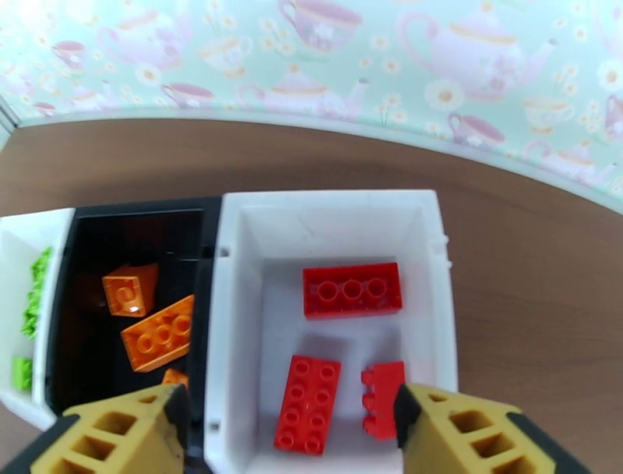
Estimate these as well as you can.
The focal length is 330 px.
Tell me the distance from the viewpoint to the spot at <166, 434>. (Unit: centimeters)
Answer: 7.0 centimeters
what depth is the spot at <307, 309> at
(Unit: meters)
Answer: 0.205 meters
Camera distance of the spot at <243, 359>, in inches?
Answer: 6.7 inches
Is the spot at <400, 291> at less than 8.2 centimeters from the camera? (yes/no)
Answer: No
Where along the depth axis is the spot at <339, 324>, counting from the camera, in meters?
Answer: 0.219 meters
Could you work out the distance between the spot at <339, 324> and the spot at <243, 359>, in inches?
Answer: 3.0 inches
